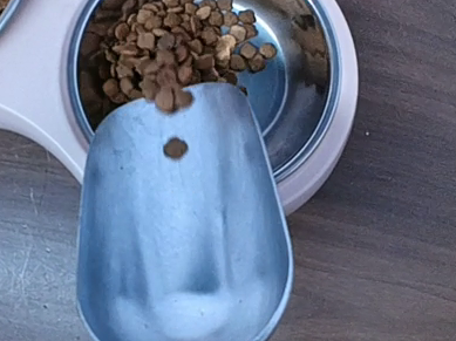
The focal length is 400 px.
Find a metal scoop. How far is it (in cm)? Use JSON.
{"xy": [185, 268], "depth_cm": 11.8}
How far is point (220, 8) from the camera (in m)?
0.177
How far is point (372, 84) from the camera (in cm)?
20.1
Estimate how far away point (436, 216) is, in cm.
20.9
